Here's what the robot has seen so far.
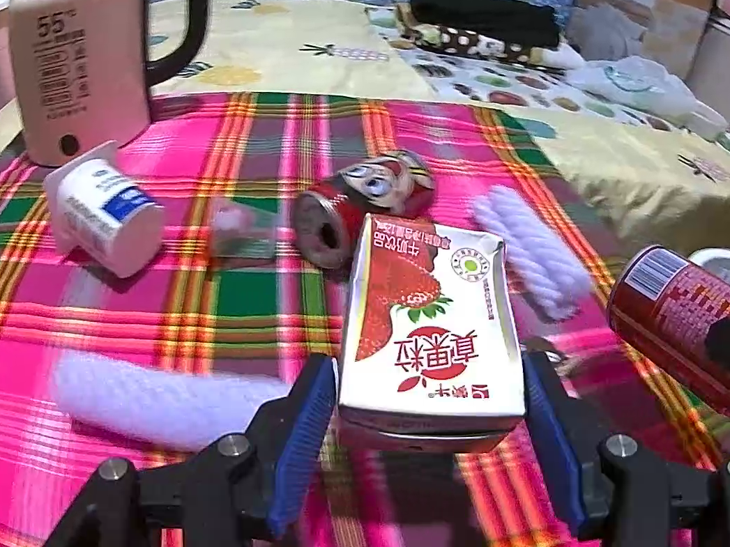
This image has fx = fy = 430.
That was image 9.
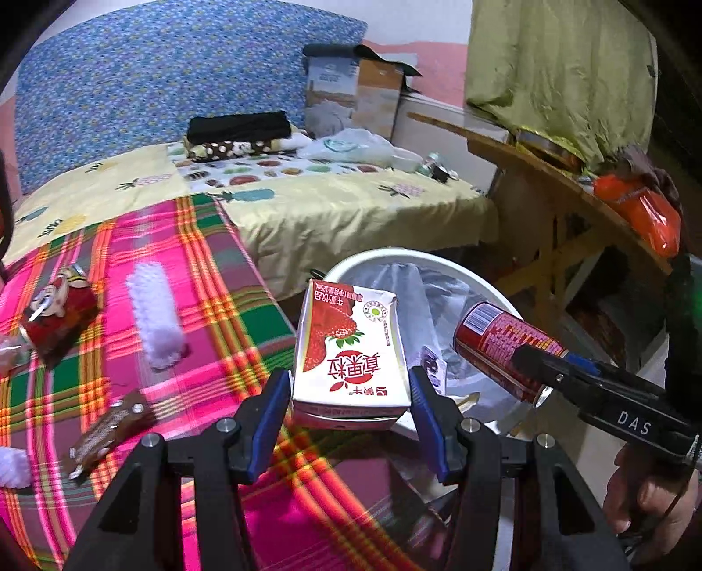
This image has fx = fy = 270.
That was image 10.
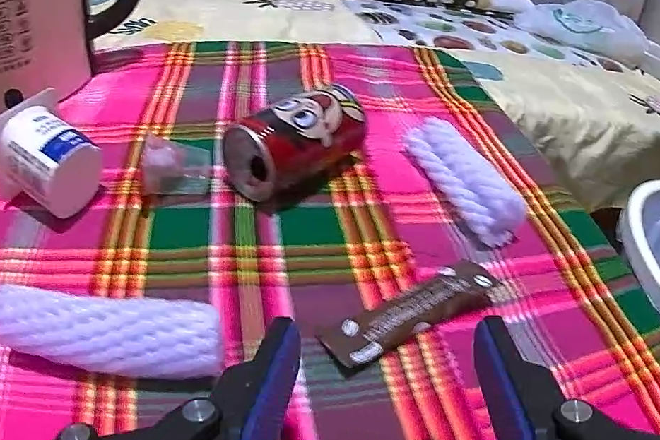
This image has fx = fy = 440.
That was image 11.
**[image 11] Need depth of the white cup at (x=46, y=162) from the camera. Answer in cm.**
18.1

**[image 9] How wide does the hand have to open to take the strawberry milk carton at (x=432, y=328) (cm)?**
5.0

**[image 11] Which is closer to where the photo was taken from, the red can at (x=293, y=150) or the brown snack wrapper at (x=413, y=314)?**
brown snack wrapper

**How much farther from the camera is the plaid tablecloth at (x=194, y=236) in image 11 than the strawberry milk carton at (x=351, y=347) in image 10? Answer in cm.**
10.2

